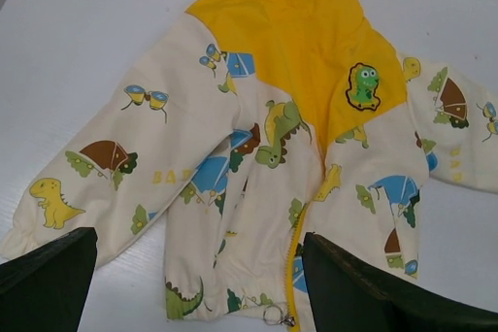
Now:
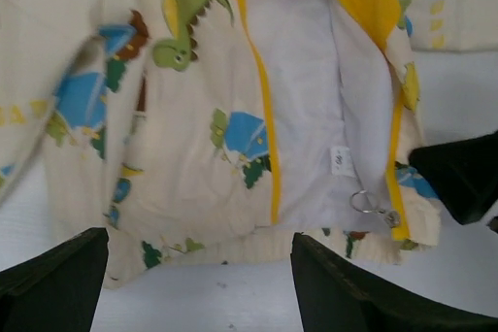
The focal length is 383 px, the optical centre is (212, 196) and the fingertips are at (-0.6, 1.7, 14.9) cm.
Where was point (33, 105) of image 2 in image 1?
[184, 172]
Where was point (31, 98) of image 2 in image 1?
[184, 167]
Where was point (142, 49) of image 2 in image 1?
[254, 148]
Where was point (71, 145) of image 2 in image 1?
[197, 203]
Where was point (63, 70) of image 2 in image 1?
[208, 152]
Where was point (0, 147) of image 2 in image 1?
[153, 198]
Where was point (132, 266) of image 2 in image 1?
[221, 304]
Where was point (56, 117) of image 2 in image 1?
[189, 184]
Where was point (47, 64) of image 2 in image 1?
[197, 147]
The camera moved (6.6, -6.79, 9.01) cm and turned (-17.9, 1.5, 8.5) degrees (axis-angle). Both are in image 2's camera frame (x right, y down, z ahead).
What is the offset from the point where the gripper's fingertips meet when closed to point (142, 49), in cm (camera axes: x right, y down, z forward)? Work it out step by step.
Same point in image 1: (254, 148)
Lens distortion: small
With the camera's turn undone = (254, 148) rotated by (17.9, -1.5, -8.5) degrees = (230, 12)
Disparity in x = 230 - 142 = 88 px
Pixels from centre = 230 - 212 = 18 px
Depth = (focal length × move right - pixels from centre × move ahead) / disparity = (383 × 6.6 - 18 × 9.01) / 88 = (2527.8 - 162.18) / 88 = 2365.62 / 88 = 26.9 cm
Right of the camera = (x - centre x) × depth / focal length = (142 - 212) × 26.9 / 383 = -4.9 cm
Down from the camera = (y - centre y) × depth / focal length = (49 - 196) × 26.9 / 383 = -10.3 cm
From the fingertips = (right, down, depth) - fingertips = (-4.9, -10.3, 26.9) - (-0.6, 1.7, 14.9) = (-4.3, -12.0, 12.0) cm
Would the fingertips close on that exact spot? no
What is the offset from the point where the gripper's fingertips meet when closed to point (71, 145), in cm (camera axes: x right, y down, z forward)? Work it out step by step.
Same point in image 1: (197, 203)
Lens distortion: small
With the camera's turn undone = (197, 203) rotated by (17.9, -1.5, -8.5) degrees = (178, 83)
Disparity in x = 178 - 71 = 107 px
Pixels from centre = 178 - 212 = -34 px
Depth = (focal length × move right - pixels from centre × move ahead) / disparity = (383 × 6.6 - (-34) × 9.01) / 107 = (2527.8 - (-306.34)) / 107 = 2834.14 / 107 = 26.5 cm
Right of the camera = (x - centre x) × depth / focal length = (71 - 212) × 26.5 / 383 = -9.8 cm
Down from the camera = (y - centre y) × depth / focal length = (145 - 196) × 26.5 / 383 = -3.5 cm
From the fingertips = (right, down, depth) - fingertips = (-9.8, -3.5, 26.5) - (-0.6, 1.7, 14.9) = (-9.2, -5.2, 11.6) cm
Would the fingertips close on that exact spot? no
